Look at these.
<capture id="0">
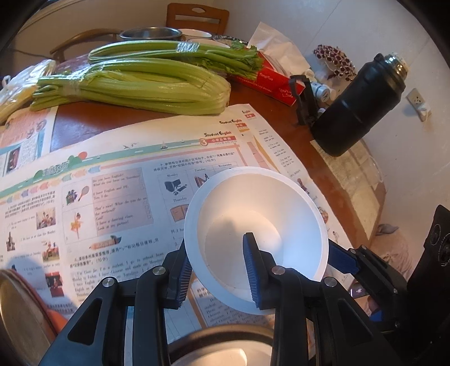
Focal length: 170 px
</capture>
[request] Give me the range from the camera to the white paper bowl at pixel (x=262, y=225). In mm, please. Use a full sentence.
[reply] The range from the camera to the white paper bowl at pixel (x=262, y=225) is 157mm.
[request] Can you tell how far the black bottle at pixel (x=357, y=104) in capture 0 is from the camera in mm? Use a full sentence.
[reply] From where the picture was taken, the black bottle at pixel (x=357, y=104) in capture 0 is about 221mm away.
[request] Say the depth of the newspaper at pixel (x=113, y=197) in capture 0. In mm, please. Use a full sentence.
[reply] The distance from the camera to the newspaper at pixel (x=113, y=197) in capture 0 is 156mm.
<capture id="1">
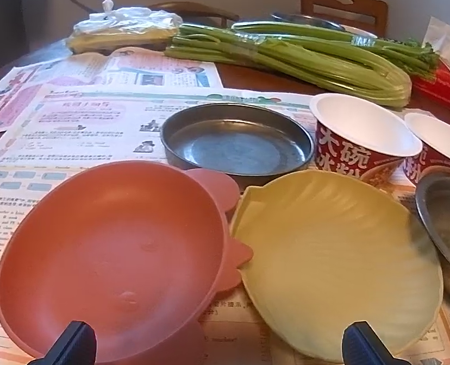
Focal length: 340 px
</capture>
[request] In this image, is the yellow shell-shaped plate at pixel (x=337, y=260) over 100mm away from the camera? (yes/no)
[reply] yes
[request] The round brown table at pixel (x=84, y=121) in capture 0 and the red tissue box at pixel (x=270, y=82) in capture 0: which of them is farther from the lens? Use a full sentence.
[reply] Of the round brown table at pixel (x=84, y=121) in capture 0 and the red tissue box at pixel (x=270, y=82) in capture 0, the one farther from the camera is the red tissue box.
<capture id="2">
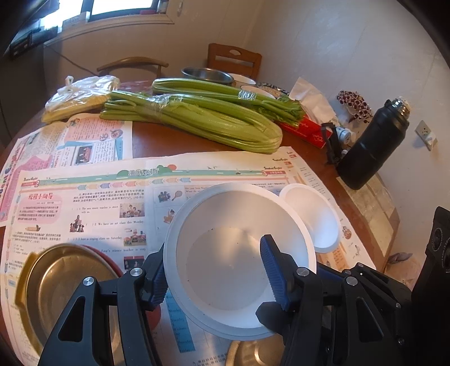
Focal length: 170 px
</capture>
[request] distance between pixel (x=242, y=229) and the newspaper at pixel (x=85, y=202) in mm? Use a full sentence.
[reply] A straight line from pixel (x=242, y=229) to the newspaper at pixel (x=85, y=202) would be 209mm long.
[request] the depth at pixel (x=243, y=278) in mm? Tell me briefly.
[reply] The picture puts pixel (x=243, y=278) at a depth of 128mm.
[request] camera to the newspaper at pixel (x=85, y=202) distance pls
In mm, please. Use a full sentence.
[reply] Along the camera's viewing axis, the newspaper at pixel (x=85, y=202) is 183mm out.
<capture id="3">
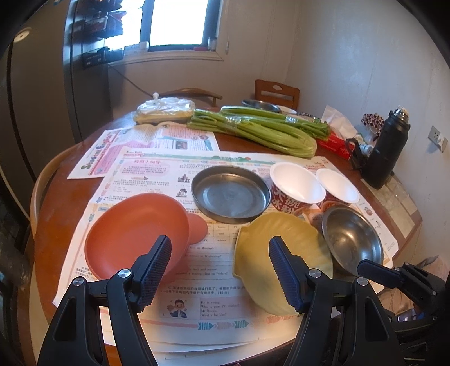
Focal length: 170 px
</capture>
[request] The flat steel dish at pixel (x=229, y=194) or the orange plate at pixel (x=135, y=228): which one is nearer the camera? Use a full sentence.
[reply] When the flat steel dish at pixel (x=229, y=194) and the orange plate at pixel (x=135, y=228) are compared by distance to the camera, the closer is the orange plate.
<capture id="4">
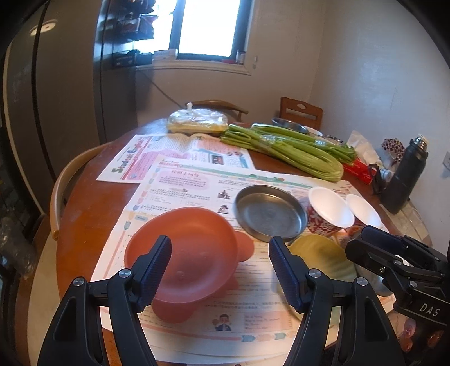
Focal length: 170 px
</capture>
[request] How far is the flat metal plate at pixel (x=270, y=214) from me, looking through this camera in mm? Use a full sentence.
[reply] In this image, the depth of the flat metal plate at pixel (x=270, y=214) is roughly 313mm.
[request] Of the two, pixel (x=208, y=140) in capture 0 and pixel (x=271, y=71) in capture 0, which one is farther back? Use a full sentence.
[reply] For pixel (x=208, y=140) in capture 0 versus pixel (x=271, y=71) in capture 0, the deeper object is pixel (x=271, y=71) in capture 0.
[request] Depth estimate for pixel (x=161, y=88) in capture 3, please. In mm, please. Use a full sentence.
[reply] Along the camera's viewing axis, pixel (x=161, y=88) in capture 3 is 1136mm out.
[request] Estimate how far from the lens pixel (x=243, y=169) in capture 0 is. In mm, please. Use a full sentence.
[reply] The estimated depth of pixel (x=243, y=169) in capture 0 from the camera is 132mm.
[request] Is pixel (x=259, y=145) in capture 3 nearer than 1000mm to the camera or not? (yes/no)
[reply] yes
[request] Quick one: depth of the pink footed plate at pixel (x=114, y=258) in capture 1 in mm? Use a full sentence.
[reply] From the lens, the pink footed plate at pixel (x=114, y=258) in capture 1 is about 194mm away.
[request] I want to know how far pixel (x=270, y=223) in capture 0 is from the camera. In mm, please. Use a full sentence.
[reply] The estimated depth of pixel (x=270, y=223) in capture 0 from the camera is 159mm.
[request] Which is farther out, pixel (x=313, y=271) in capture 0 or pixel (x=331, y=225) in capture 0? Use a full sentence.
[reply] Seen from the camera, of pixel (x=313, y=271) in capture 0 and pixel (x=331, y=225) in capture 0 the further one is pixel (x=331, y=225) in capture 0.
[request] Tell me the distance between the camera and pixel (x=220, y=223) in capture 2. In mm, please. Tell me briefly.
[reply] Pixel (x=220, y=223) in capture 2 sits 144mm from the camera.
